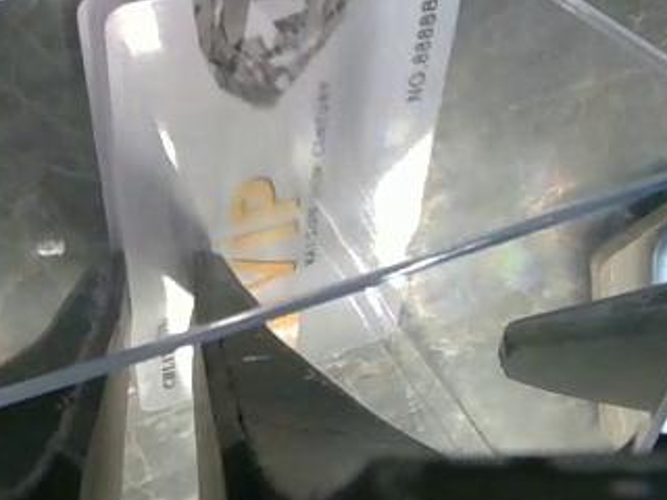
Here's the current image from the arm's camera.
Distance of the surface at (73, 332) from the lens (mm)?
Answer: 106 millimeters.
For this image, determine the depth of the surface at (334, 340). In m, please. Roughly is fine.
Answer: It's 0.20 meters away.
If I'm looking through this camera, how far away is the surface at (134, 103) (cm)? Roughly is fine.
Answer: The surface at (134, 103) sits about 13 centimeters away.
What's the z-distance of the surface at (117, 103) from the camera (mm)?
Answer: Maybe 126 millimeters.
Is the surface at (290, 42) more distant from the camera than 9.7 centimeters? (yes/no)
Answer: Yes.
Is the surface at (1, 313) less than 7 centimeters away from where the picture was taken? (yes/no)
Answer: No.
